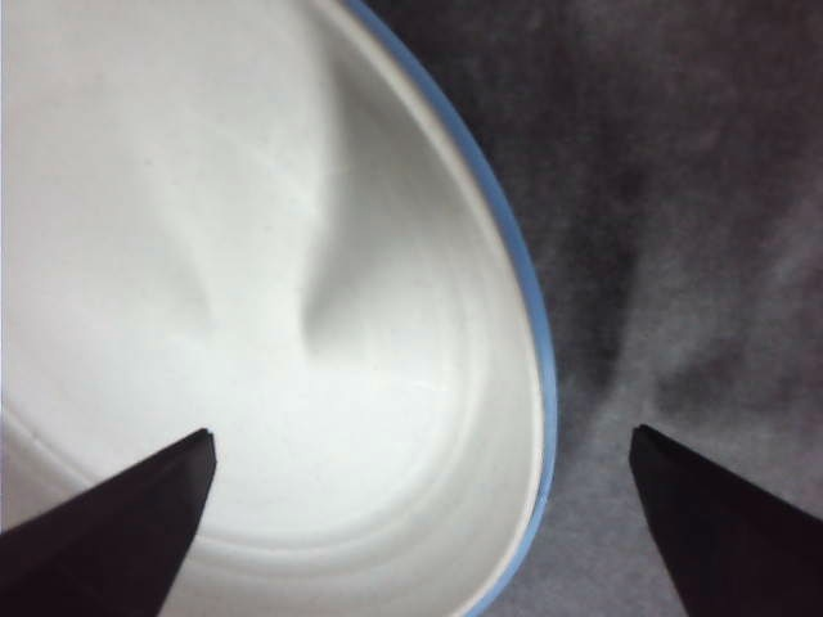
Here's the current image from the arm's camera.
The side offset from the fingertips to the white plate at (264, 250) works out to 4cm to the left.
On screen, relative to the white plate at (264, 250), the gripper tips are lower.
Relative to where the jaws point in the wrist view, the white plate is 3cm up.
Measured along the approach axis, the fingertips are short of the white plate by 3cm.
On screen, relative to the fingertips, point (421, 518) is lower.
